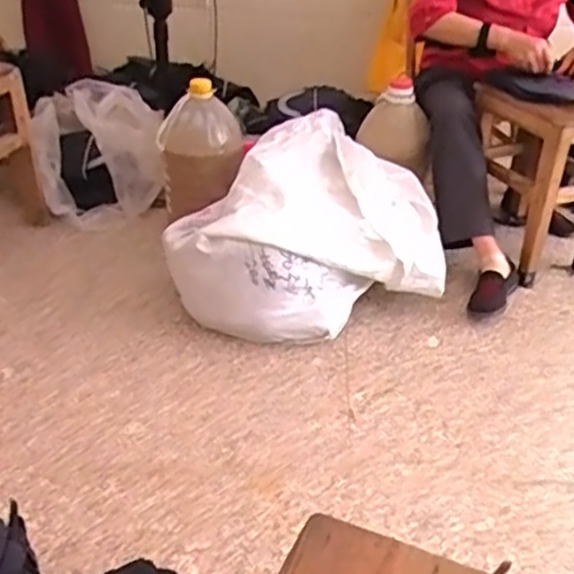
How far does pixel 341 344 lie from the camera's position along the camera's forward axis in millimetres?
1451

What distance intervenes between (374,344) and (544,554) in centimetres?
55.4

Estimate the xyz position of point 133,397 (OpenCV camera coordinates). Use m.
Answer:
(-0.286, 0.206, 1.319)

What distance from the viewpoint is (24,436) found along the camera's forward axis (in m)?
1.230

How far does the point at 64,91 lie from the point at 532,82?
1.112 metres

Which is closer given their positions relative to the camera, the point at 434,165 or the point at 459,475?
the point at 459,475

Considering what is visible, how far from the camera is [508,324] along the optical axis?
1.538 meters

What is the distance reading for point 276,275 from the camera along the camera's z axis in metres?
1.390

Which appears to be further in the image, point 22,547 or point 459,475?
point 459,475

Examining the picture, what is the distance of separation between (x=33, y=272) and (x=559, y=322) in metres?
1.178

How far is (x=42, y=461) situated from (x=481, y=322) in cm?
93.4

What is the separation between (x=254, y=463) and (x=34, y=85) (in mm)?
1201

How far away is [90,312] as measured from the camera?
151.4 cm

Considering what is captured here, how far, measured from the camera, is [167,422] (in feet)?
4.123

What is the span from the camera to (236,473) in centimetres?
116.1

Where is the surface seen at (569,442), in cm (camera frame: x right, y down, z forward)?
(50.5, 27.8, 123.6)

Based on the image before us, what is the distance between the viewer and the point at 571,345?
58.25 inches

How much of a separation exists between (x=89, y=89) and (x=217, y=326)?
2.515 ft

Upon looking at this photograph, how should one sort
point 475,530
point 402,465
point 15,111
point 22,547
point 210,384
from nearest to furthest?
point 22,547 < point 475,530 < point 402,465 < point 210,384 < point 15,111

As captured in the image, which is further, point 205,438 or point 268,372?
point 268,372

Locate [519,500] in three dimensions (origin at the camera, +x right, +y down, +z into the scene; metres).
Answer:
(0.380, 0.348, 1.129)

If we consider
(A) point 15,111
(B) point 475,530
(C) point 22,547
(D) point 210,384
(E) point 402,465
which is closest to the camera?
(C) point 22,547

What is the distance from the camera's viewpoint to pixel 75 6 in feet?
7.106
